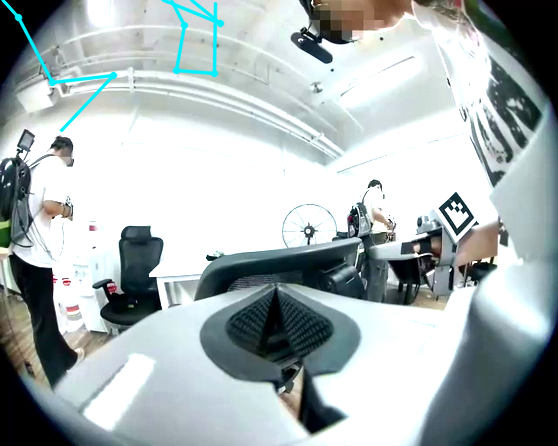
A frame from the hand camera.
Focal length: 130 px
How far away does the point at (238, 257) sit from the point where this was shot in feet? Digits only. 0.4
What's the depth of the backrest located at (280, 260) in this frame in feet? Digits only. 0.4
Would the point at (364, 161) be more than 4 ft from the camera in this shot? Yes.
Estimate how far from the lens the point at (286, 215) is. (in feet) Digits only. 7.2
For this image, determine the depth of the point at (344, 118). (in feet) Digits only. 8.4
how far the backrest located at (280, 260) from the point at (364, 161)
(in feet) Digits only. 10.4
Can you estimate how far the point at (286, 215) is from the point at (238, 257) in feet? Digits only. 6.8
